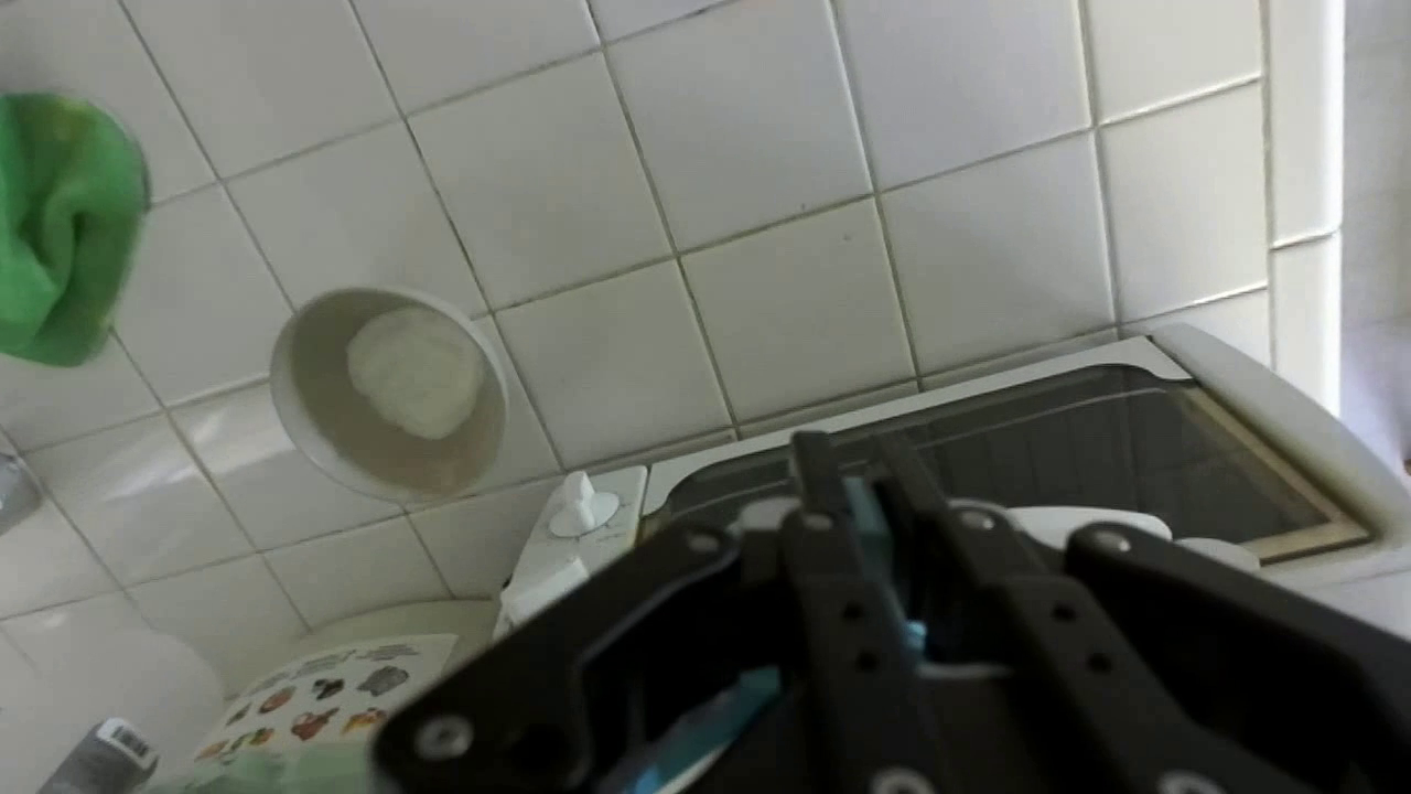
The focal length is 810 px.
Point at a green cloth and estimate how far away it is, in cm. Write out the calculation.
Position in the image: (71, 158)
Edges: (73, 99), (73, 365)
Size in pixels = 365 - 99 = 266 px
Real size: about 15.3 cm
Distance from the camera = focal length * real size / size in pixels = 810 * 15.3 / 266 = 46.6 cm
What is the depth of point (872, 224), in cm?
43.2
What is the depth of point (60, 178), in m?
0.433
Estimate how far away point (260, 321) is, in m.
0.473
